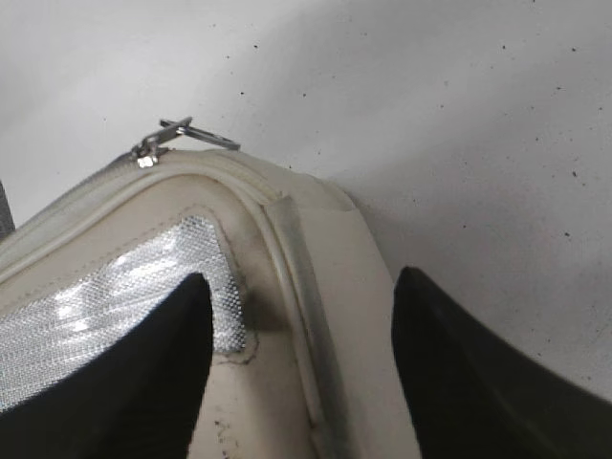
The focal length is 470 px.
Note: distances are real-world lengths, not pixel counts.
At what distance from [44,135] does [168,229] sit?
0.813ft

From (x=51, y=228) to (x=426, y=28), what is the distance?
0.200 metres

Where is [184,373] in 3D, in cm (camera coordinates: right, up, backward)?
(-2.5, -3.3, -9.7)

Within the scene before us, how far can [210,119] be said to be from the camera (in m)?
0.285

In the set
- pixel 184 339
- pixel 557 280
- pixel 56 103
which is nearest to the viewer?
pixel 184 339

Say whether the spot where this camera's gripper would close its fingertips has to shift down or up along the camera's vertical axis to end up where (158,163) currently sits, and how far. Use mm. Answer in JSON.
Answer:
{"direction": "up", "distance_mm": 39}

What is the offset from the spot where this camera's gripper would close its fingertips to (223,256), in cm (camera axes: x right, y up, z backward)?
(-2.1, 1.4, -0.4)

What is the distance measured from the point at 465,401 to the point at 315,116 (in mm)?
208

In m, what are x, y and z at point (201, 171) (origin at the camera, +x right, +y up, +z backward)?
(-0.029, 0.011, -0.129)

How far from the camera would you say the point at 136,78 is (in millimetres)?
302

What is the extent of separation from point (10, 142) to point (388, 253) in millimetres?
277

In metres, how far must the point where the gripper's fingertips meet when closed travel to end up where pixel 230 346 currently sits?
0.021

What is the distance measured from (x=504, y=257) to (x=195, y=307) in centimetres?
17.8

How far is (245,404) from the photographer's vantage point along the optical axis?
0.121m

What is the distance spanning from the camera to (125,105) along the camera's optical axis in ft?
0.998

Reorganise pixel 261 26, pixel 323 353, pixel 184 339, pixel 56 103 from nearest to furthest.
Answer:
pixel 184 339 < pixel 323 353 < pixel 261 26 < pixel 56 103

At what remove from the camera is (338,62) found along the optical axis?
260 millimetres

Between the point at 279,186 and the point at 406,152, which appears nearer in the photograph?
the point at 279,186

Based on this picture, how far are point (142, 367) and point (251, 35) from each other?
0.237 metres

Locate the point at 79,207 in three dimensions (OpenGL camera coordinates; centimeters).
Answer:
(-6.7, 0.1, -13.8)

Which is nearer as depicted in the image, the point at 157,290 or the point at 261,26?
the point at 157,290

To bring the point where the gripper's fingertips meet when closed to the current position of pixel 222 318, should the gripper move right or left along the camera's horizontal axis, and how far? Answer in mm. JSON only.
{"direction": "left", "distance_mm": 21}

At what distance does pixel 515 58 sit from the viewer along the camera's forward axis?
23.2 centimetres

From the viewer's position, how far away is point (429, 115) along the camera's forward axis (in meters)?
0.244

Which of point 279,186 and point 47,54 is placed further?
point 47,54

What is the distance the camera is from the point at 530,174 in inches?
9.04

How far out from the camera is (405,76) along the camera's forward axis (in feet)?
0.815
